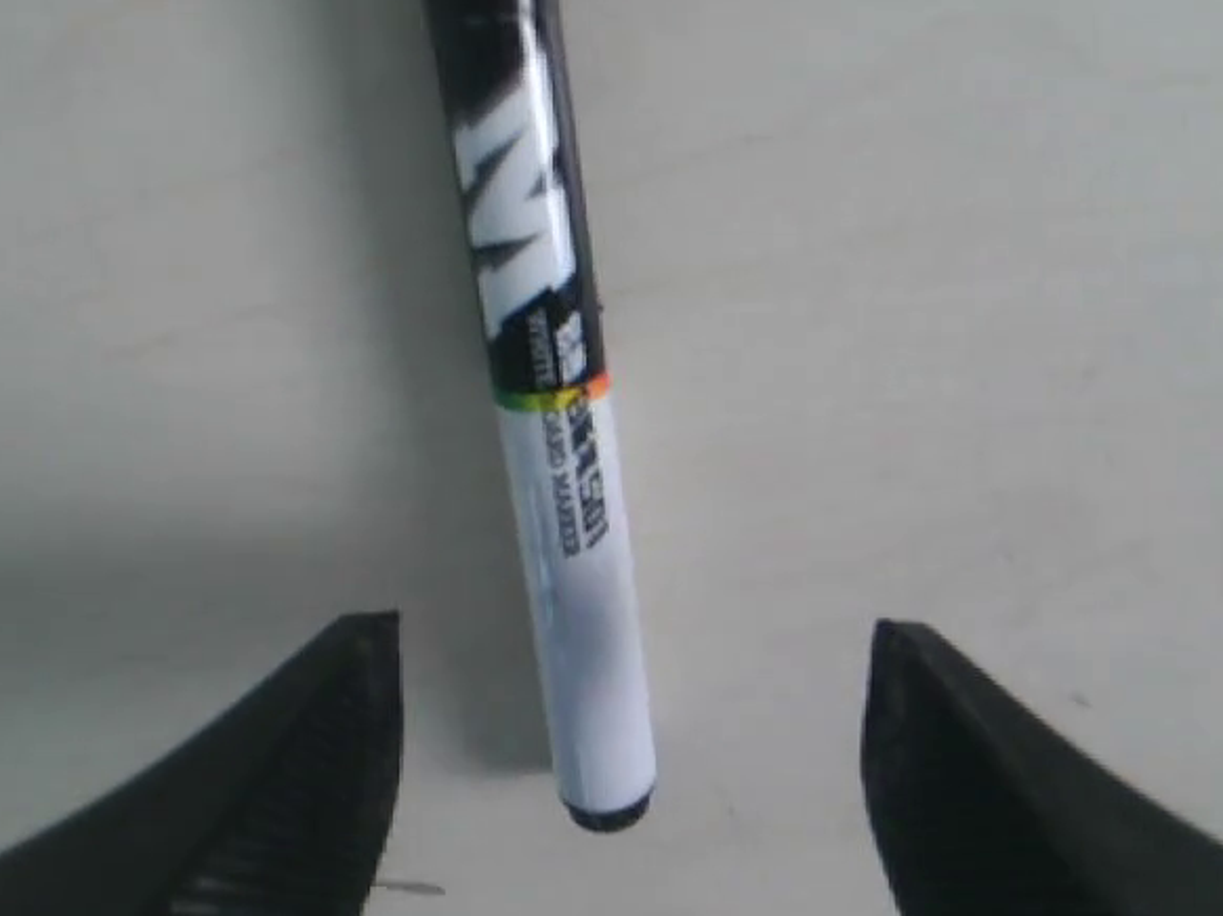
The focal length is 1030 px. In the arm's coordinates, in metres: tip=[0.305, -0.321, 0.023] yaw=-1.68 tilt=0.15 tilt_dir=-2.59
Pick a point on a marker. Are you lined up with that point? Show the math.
Marker: at (570, 553)
Spot straight below the gripper: (632, 583)
Error right in the picture: about -0.008 m
Error up in the picture: about 0.006 m
Picture right, in the arm's axes = (cos(yaw), sin(yaw)) = (cos(-1.68), sin(-1.68)) = (-0.109, -0.994)
Picture up, in the arm's axes = (-sin(yaw), cos(yaw)) = (0.994, -0.109)
Move = error right * picture right + error up * picture up = -0.008 * (-0.109, -0.994) + 0.006 * (0.994, -0.109) = (0.007, 0.007) m
New position = tip + move = (0.305, -0.321) + (0.007, 0.007) = (0.312, -0.314) m
Length of the move = sqrt(0.007^2 + 0.007^2) = 0.010 m
Lined up (within 0.02 m)? 0.010 < 0.02, so yes
